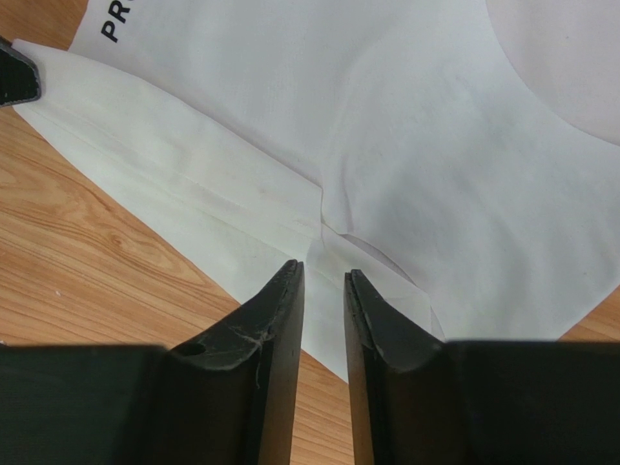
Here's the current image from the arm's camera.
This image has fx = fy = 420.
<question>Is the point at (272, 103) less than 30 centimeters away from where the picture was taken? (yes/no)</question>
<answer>Yes</answer>
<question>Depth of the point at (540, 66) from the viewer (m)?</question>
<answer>Approx. 0.140 meters</answer>
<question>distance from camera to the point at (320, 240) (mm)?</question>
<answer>Approx. 165 millimeters</answer>
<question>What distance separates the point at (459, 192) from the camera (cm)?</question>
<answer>Approx. 15.3 centimeters</answer>
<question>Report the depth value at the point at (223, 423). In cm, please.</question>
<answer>Approx. 5.6 centimeters</answer>
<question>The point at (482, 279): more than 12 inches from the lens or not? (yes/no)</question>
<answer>No</answer>
